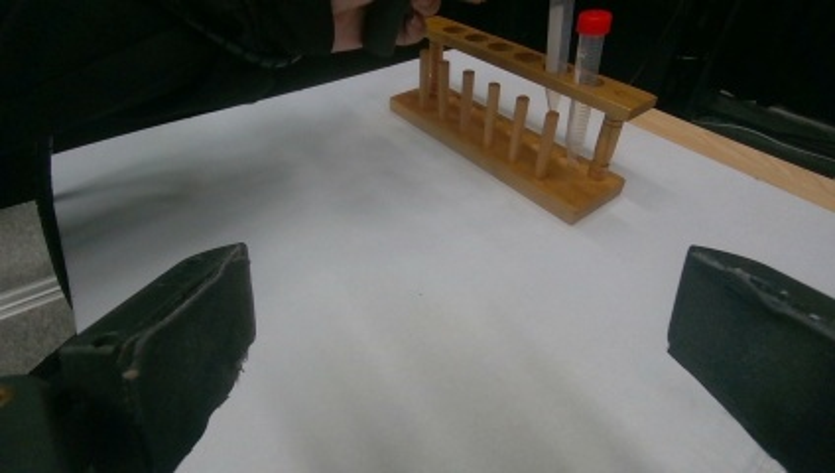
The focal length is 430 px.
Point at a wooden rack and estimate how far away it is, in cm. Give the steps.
Pixel: (516, 152)
Edge pixels: (494, 173), (541, 54)
Apparent size = √((541 - 494)² + (173 - 54)²) = 128 px
Real size ≈ 10.4 cm
Depth = focal length × real size / apparent size = 430 × 10.4 / 128 = 34.9 cm
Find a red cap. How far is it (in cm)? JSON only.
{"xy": [601, 24], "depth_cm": 28.5}
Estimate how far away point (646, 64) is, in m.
1.382
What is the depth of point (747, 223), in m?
0.329
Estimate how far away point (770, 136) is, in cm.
160.6
